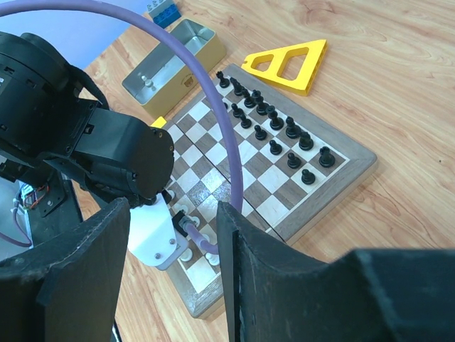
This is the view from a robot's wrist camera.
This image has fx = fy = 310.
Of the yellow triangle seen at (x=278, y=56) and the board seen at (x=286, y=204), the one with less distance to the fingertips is the board.
